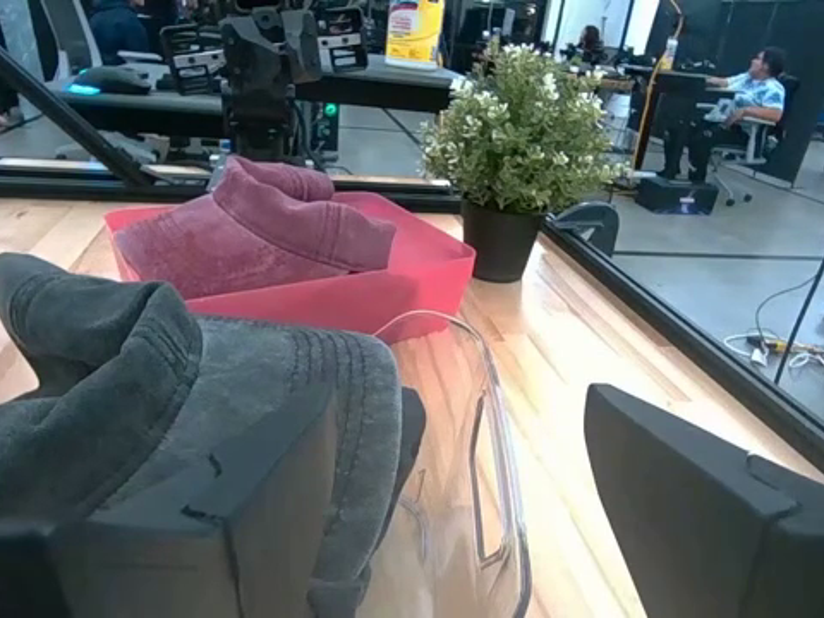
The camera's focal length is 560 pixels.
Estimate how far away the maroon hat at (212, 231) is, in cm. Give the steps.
Physical span ≈ 16.6 cm
Edge pixels: (118, 246), (354, 209)
Span in the image = √((354 − 118)² + (246 − 209)²) = 239 px
Distance from the camera = focal length × physical span ÷ span in the image = 560 × 16.6 ÷ 239 = 38.9 cm
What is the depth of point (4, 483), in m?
0.152
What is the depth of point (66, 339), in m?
0.201
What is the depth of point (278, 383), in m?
0.202
